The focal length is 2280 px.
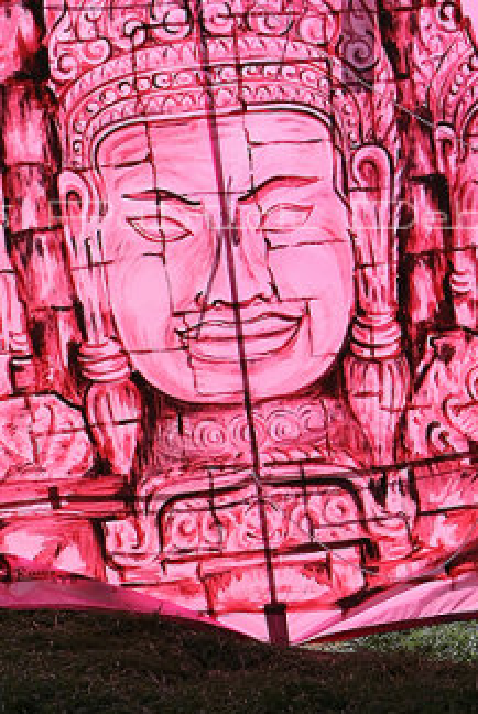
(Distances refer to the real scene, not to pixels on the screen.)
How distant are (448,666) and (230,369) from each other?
0.77 m

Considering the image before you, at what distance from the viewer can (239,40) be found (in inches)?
187

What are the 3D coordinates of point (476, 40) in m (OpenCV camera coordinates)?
(0.51, -0.68, 4.83)

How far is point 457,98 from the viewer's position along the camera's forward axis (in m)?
4.83

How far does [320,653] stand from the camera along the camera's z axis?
15.6 ft

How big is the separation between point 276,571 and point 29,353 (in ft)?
2.29

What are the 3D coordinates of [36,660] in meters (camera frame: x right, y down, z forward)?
(-0.41, 0.62, 4.71)

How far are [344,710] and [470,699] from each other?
9.7 inches

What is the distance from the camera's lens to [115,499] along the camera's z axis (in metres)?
4.82

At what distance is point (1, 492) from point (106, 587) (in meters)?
0.32

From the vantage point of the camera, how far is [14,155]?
15.7 ft

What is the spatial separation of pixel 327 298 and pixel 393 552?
55cm

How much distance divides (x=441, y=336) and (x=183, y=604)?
78 centimetres

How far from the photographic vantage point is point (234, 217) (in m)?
4.84

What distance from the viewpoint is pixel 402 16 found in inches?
188

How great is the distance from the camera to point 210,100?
4.78 m

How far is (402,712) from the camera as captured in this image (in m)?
4.38

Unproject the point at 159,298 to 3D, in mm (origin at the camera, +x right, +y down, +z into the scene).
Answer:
(-168, -124, 4832)
